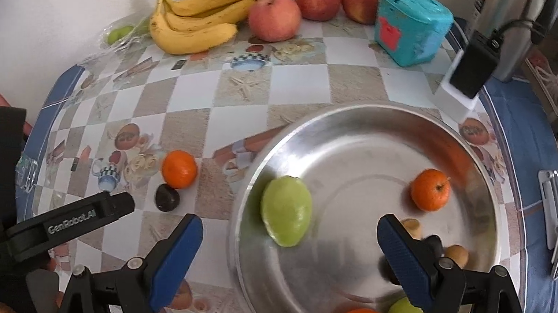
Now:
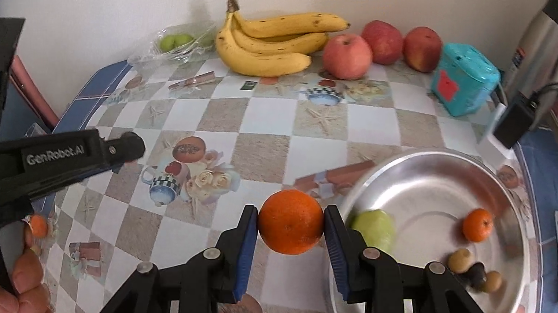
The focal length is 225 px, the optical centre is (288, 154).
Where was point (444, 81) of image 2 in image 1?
[386, 28]
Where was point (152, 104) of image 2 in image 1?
[99, 100]
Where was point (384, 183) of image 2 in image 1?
[303, 145]
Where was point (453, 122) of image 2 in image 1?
[401, 73]
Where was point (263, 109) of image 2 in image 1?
[188, 85]
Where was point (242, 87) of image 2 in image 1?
[173, 68]
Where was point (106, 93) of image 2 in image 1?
[66, 97]
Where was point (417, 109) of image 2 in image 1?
[355, 62]
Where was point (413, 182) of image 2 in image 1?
[343, 142]
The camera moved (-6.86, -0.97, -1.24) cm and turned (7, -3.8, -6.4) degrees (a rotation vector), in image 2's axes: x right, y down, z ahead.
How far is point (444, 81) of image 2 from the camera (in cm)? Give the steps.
Same point in image 1: (386, 28)
Lens distortion: too large to triangulate
Estimated depth ≈ 25.0 cm
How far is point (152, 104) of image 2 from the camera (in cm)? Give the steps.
Same point in image 1: (99, 100)
Lens distortion: too large to triangulate
Estimated depth ≈ 33.5 cm
